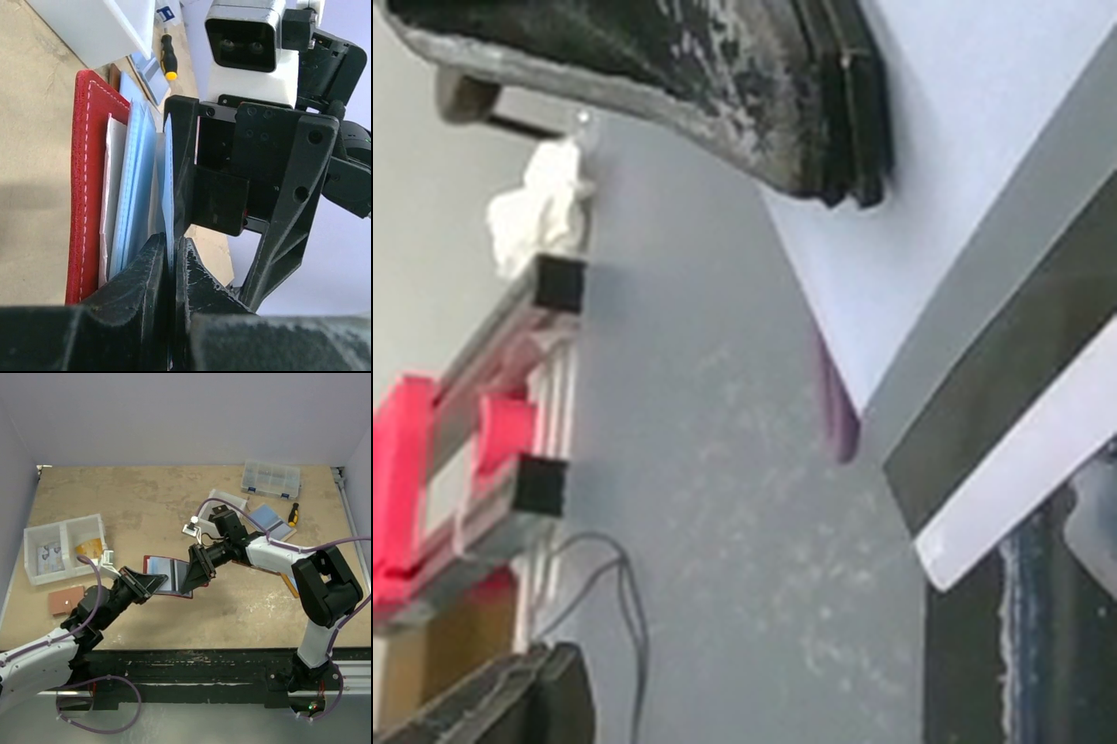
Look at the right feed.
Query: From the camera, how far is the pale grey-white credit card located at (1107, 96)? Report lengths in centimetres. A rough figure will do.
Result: 10
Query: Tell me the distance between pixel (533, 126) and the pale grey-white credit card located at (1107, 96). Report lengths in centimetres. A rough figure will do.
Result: 259
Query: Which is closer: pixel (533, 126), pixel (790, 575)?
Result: pixel (790, 575)
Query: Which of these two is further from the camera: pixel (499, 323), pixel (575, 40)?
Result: pixel (499, 323)
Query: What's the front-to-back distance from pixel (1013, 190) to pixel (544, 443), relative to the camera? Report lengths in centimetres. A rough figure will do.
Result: 79
